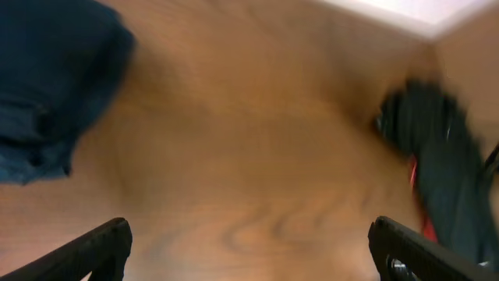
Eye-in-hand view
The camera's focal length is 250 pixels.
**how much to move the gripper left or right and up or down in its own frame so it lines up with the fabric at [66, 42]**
It's 22.6 cm to the left and 4.5 cm up in the gripper's frame.

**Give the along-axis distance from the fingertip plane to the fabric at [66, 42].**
Close to 25.8 cm.

